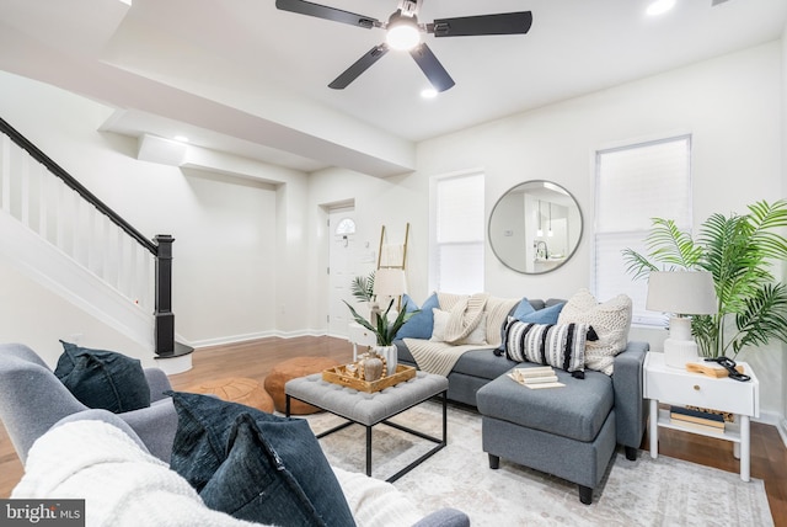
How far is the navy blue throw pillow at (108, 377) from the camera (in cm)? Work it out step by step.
Opposite edges: (54, 370), (150, 390)
Physical span ~ 40.5 cm
Span in pixels = sqrt((150 - 54)**2 + (390 - 370)**2) = 98 px
Focal length ~ 360 px
Depth = focal length * physical span / span in pixels = 360 * 40.5 / 98 = 148.8 cm
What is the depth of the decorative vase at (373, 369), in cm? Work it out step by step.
Opposite edges: (373, 357), (373, 382)
Physical span ~ 15.4 cm
Span in pixels = 382 - 357 = 25 px
Depth = focal length * physical span / span in pixels = 360 * 15.4 / 25 = 221.8 cm
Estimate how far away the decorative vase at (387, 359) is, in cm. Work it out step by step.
Opposite edges: (385, 346), (385, 376)
Physical span ~ 20.3 cm
Span in pixels = 376 - 346 = 30 px
Depth = focal length * physical span / span in pixels = 360 * 20.3 / 30 = 243.6 cm
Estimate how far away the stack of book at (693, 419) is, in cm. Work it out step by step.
Opposite edges: (669, 411), (725, 423)
Physical span ~ 35.7 cm
Span in pixels = sqrt((725 - 669)**2 + (423 - 411)**2) = 57 px
Depth = focal length * physical span / span in pixels = 360 * 35.7 / 57 = 225.5 cm
